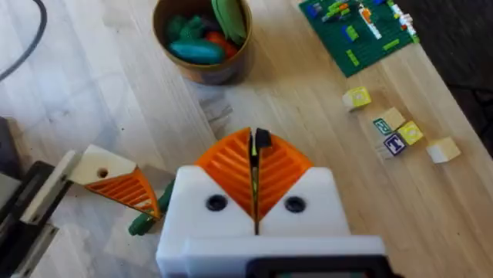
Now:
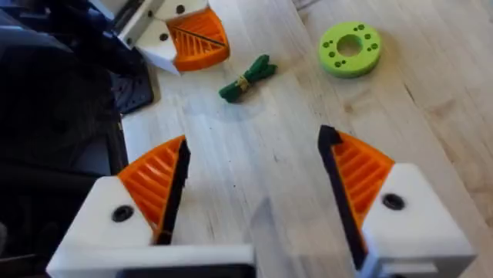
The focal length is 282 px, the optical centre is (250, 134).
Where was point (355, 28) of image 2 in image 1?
hidden
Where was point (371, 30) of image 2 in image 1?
hidden
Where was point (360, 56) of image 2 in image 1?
hidden
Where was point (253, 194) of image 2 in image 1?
out of view
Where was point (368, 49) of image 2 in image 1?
hidden
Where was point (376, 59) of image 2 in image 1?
hidden
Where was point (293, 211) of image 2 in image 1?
out of view
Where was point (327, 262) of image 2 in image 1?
out of view
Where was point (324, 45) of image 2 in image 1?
hidden
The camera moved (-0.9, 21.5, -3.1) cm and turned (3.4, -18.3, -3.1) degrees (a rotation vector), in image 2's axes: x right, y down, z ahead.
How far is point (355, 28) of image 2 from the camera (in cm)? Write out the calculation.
In image 1: hidden, so can't triangulate
Depth by eye: about 44.3 cm
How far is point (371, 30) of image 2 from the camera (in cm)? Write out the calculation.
In image 1: hidden, so can't triangulate
Depth by eye: about 43.4 cm
